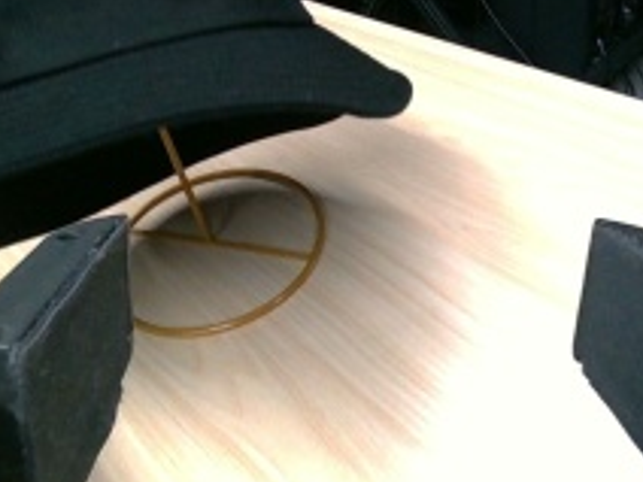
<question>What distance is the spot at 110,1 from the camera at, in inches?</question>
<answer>Maybe 10.7 in.</answer>
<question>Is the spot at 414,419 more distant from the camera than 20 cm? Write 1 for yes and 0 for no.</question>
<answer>1</answer>
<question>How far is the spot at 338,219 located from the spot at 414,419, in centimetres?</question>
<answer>Roughly 16.0 cm.</answer>
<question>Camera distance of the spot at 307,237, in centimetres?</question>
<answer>Roughly 44.7 cm from the viewpoint.</answer>
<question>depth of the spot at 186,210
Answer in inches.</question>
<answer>Its depth is about 19.4 in.</answer>
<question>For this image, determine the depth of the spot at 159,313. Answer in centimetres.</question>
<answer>Close to 42.6 cm.</answer>
